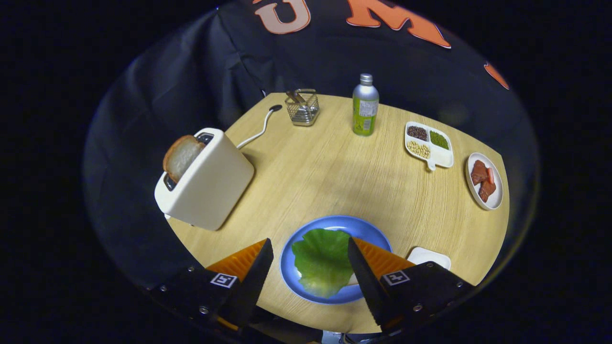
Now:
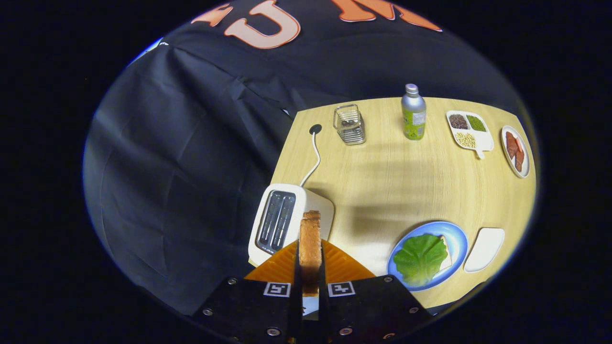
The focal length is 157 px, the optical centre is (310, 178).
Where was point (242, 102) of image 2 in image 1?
[230, 72]
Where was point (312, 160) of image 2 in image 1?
[258, 130]
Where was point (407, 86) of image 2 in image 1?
[363, 74]
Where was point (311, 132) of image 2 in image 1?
[271, 109]
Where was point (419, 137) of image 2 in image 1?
[365, 132]
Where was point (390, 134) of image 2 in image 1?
[338, 125]
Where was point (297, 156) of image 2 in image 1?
[247, 127]
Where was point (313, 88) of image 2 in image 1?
[297, 76]
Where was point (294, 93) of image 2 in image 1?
[279, 80]
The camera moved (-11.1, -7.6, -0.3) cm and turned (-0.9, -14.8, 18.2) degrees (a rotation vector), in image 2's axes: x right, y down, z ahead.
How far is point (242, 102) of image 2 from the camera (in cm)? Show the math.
In image 1: (230, 72)
Lens distortion: too large to triangulate
Estimated depth ≈ 77.2 cm
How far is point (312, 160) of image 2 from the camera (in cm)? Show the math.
In image 1: (258, 130)
Lens distortion: too large to triangulate
Estimated depth ≈ 55.7 cm
